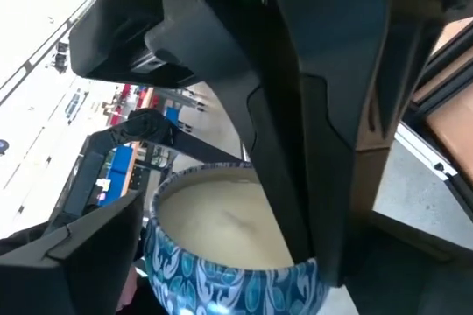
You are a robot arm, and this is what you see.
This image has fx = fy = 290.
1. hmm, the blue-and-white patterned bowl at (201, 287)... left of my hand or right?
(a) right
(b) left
b
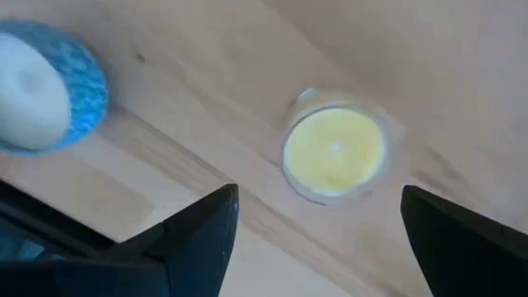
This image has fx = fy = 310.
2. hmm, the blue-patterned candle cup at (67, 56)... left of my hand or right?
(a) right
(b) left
b
